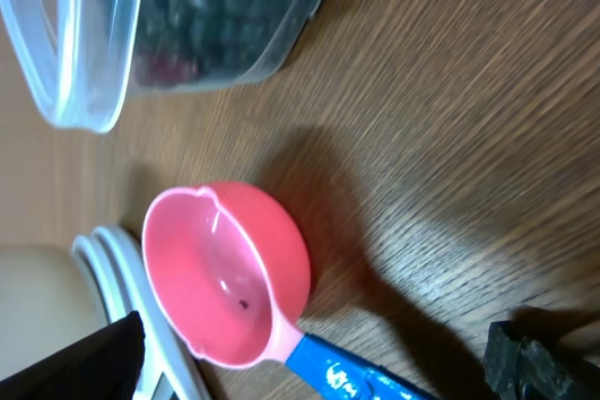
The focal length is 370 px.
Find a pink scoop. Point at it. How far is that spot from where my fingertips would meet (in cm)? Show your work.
Where the fingertips would meet: pixel (320, 337), depth ≈ 9.5 cm
Pink scoop: pixel (224, 246), depth ≈ 17.2 cm
Forward = object depth - fingertip depth = 17.2 - 9.5 = 7.7 cm
Right of the fingertips ≈ -4.5 cm
Down from the fingertips ≈ -1.4 cm
Total distance = sqrt(forward^2 + right^2 + down^2) = sqrt(7.7^2 + (-4.5)^2 + (-1.4)^2) = 9.0 cm
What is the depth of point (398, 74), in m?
0.107
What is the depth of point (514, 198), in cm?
8.9
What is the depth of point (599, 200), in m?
0.077
